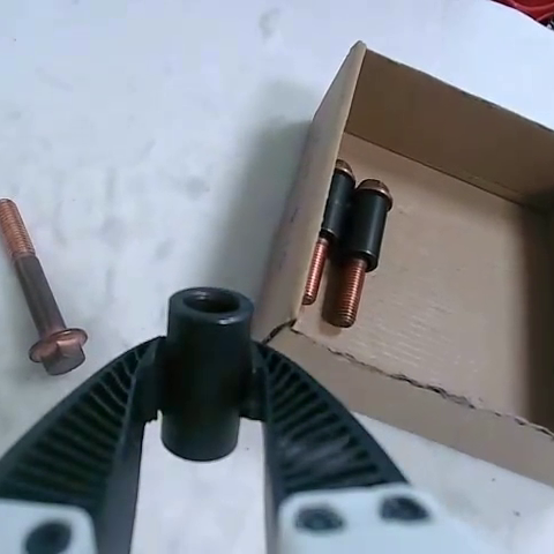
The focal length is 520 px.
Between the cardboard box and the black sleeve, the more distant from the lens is the cardboard box.
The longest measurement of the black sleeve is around 4.1 cm.
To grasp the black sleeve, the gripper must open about 2.1 cm.
